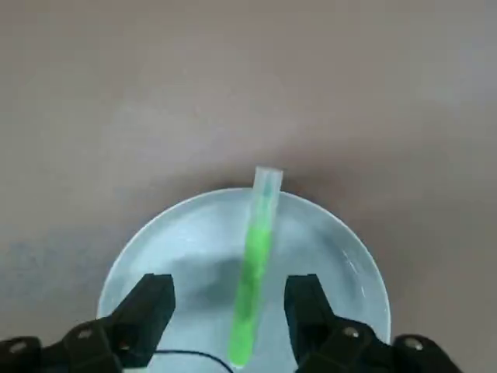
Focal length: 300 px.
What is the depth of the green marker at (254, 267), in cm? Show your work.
Real size ≈ 1.4 cm
Edge pixels: (242, 266), (265, 269)
Apparent size = √((265 − 242)² + (269 − 266)²) = 23 px
Depth = focal length × real size / apparent size = 300 × 1.4 / 23 = 18.3 cm
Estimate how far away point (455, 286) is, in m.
0.213
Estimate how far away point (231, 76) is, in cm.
19.6
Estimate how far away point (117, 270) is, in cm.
18.2
